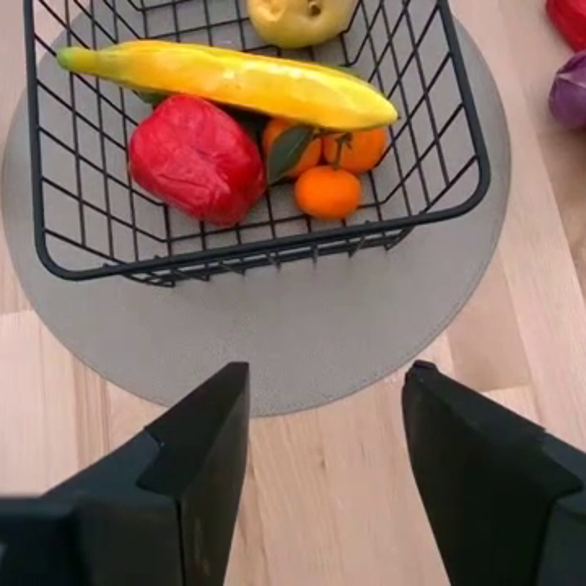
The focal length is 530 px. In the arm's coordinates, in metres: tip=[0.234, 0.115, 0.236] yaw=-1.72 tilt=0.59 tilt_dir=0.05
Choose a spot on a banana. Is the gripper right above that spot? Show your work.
Banana: pixel (305, 91)
Spot straight below the gripper: (347, 400)
Gap right in the picture: about -0.018 m
Gap up in the picture: about 0.172 m
Picture right, in the arm's axes = (cos(yaw), sin(yaw)) = (cos(-1.72), sin(-1.72)) = (-0.149, -0.989)
Picture up, in the arm's axes = (-sin(yaw), cos(yaw)) = (0.989, -0.149)
Move = gap right * picture right + gap up * picture up = -0.018 * (-0.149, -0.989) + 0.172 * (0.989, -0.149) = (0.173, -0.008) m
Goal = tip + move = (0.234, 0.115) + (0.173, -0.008) = (0.407, 0.107) m
Distance to move = sqrt(0.173^2 + (-0.008)^2) = 0.173 m
Lined up (within 0.02 m)? 0.173 >= 0.02, so no
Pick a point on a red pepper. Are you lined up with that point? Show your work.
Red pepper: pixel (196, 163)
Spot straight below the gripper: (347, 400)
Gap right in the picture: about -0.086 m
Gap up in the picture: about 0.140 m
Picture right, in the arm's axes = (cos(yaw), sin(yaw)) = (cos(-1.72), sin(-1.72)) = (-0.149, -0.989)
Picture up, in the arm's axes = (-sin(yaw), cos(yaw)) = (0.989, -0.149)
Move = gap right * picture right + gap up * picture up = -0.086 * (-0.149, -0.989) + 0.140 * (0.989, -0.149) = (0.151, 0.064) m
Goal = tip + move = (0.234, 0.115) + (0.151, 0.064) = (0.385, 0.179) m
Distance to move = sqrt(0.151^2 + 0.064^2) = 0.164 m
Lined up (within 0.02 m)? 0.164 >= 0.02, so no
